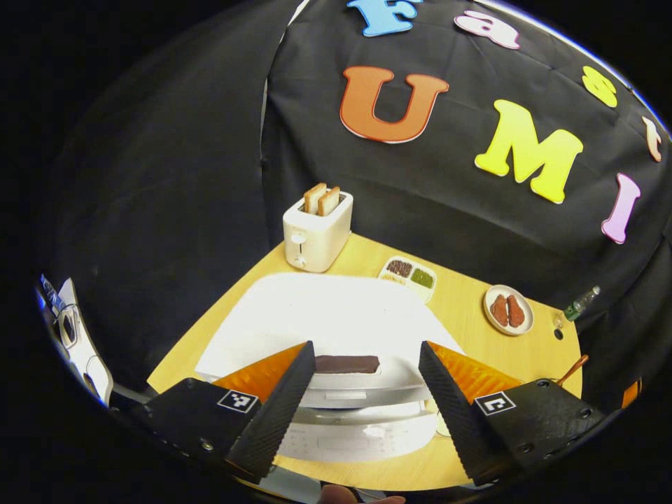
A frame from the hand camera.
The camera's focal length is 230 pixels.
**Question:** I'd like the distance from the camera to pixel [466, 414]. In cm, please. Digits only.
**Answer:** 5.6

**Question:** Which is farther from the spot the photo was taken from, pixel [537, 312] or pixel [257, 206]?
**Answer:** pixel [257, 206]

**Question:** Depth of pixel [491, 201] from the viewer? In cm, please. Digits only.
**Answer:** 53.4

